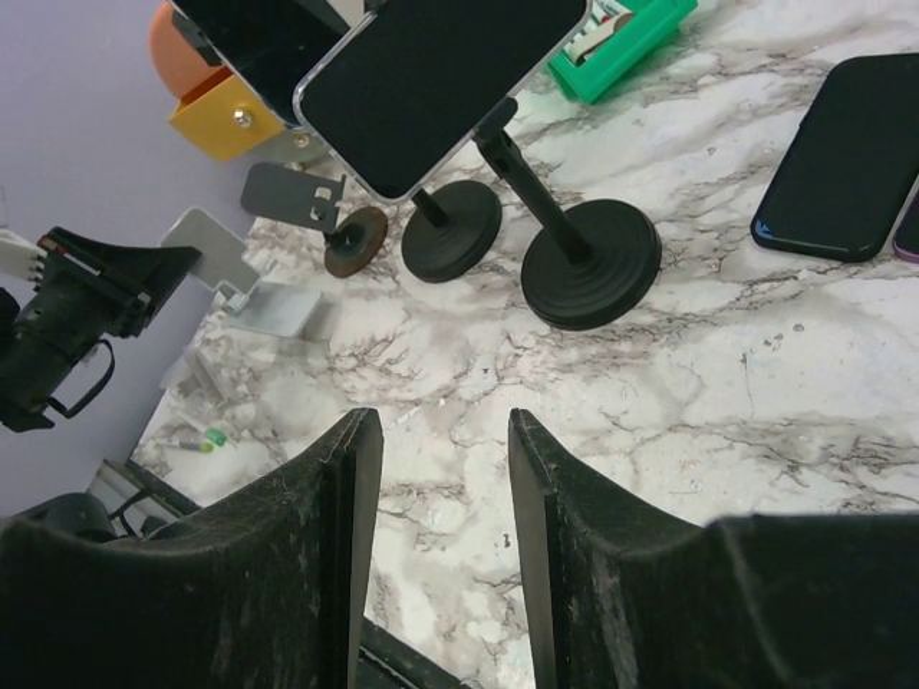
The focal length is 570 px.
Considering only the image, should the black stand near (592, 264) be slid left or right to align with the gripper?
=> left
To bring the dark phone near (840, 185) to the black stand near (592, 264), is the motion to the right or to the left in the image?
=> left
